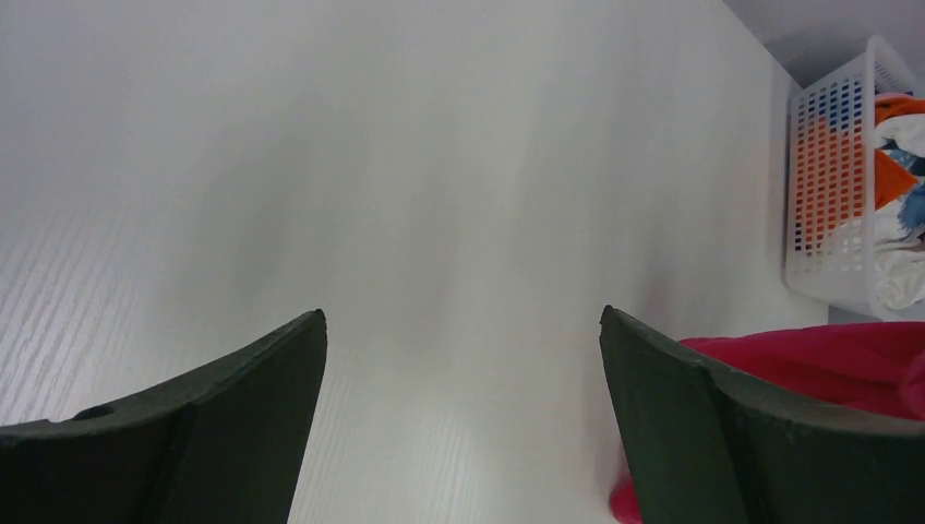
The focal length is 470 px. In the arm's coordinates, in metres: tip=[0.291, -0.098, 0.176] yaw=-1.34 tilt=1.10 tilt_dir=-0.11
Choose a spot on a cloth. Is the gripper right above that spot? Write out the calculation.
Cloth: pixel (852, 365)
Going straight down, the gripper lands at: (317, 321)
Error right in the picture: about 0.277 m
Error up in the picture: about -0.029 m
Picture right, in the arm's axes = (cos(yaw), sin(yaw)) = (cos(-1.34), sin(-1.34)) = (0.229, -0.973)
Picture up, in the arm's axes = (-sin(yaw), cos(yaw)) = (0.973, 0.229)
Move = error right * picture right + error up * picture up = 0.277 * (0.229, -0.973) + (-0.029) * (0.973, 0.229) = (0.035, -0.276) m
New position = tip + move = (0.291, -0.098) + (0.035, -0.276) = (0.326, -0.374) m
Length of the move = sqrt(0.035^2 + (-0.276)^2) = 0.278 m
Lined up (within 0.02 m)? 0.278 >= 0.02, so no
